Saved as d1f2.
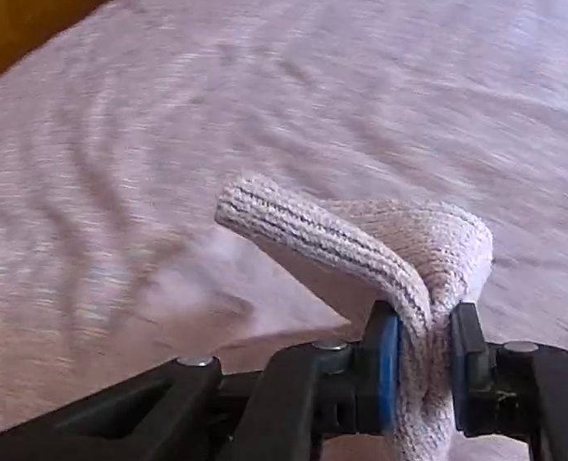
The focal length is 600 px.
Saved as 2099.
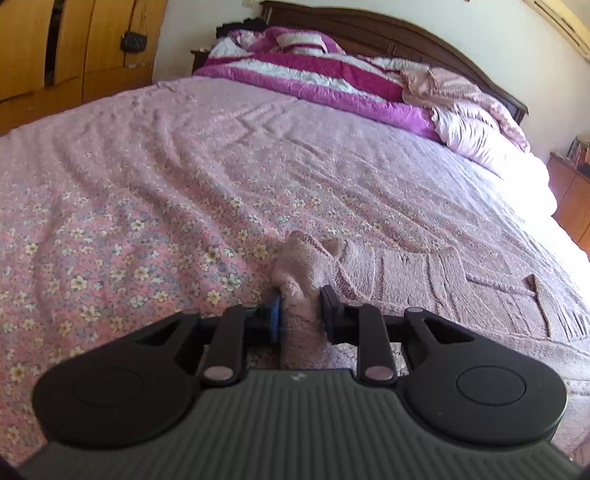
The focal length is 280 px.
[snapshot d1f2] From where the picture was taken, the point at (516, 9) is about 68 cm away.
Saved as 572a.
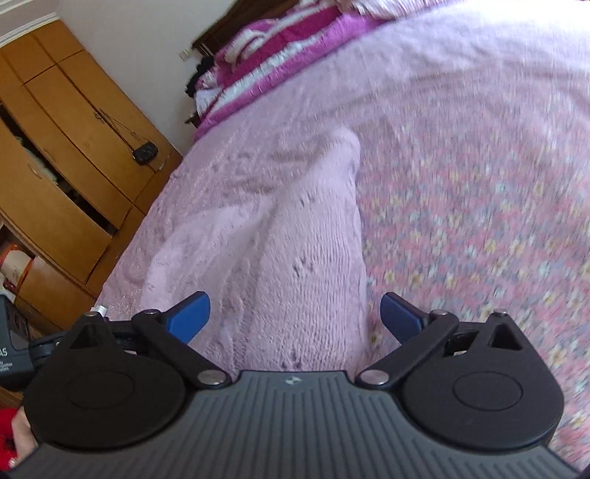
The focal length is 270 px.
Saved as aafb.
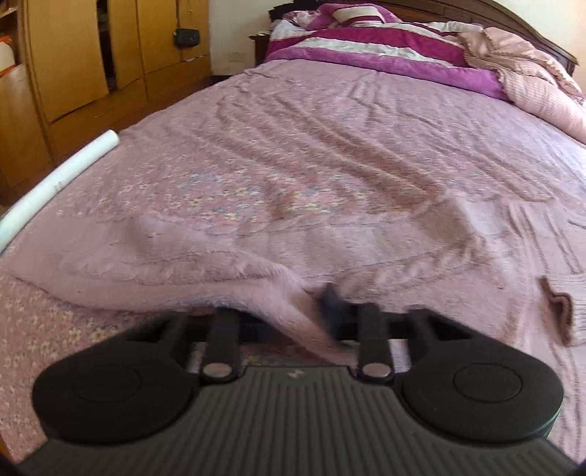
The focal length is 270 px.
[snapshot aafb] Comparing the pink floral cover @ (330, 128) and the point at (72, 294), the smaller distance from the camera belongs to the point at (72, 294).
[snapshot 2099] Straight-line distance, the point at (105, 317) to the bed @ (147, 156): 21 cm.
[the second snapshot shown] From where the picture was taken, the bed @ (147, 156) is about 27 cm away.
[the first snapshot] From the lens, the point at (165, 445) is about 7 cm away.
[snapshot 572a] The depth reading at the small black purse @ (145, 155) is 206 cm.
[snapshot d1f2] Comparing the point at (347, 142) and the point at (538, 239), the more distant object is the point at (347, 142).
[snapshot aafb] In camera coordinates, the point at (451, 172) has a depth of 29 cm.
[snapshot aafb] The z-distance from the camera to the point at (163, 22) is 135 cm.
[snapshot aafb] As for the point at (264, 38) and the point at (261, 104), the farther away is the point at (264, 38).
